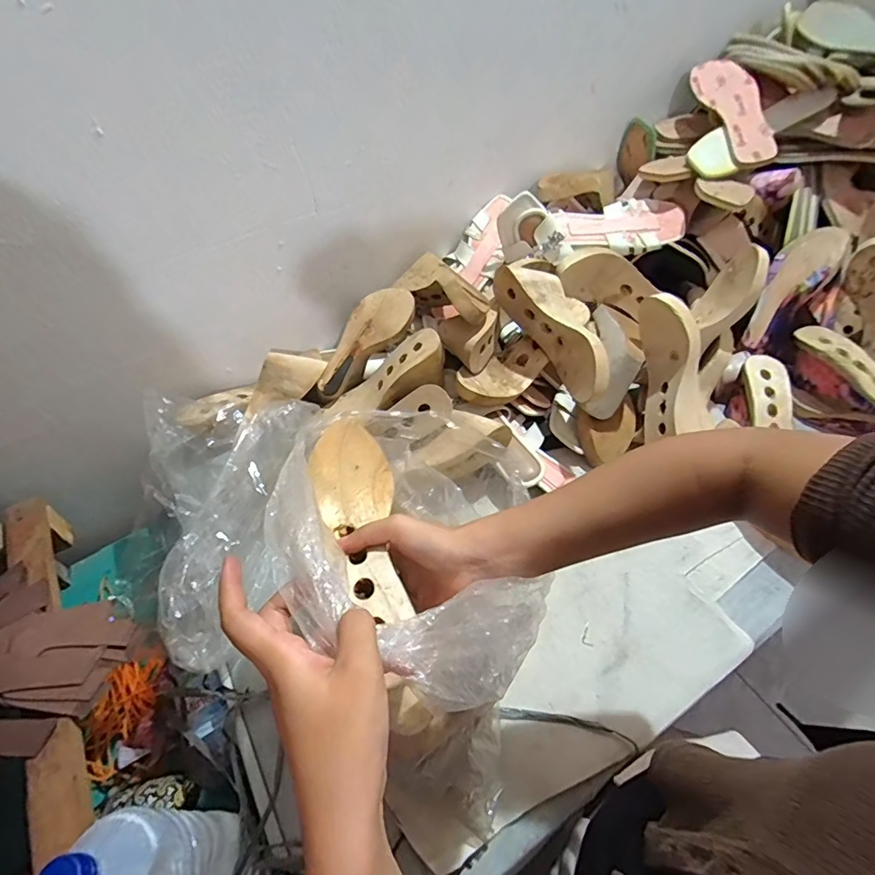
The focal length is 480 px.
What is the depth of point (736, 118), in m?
0.758
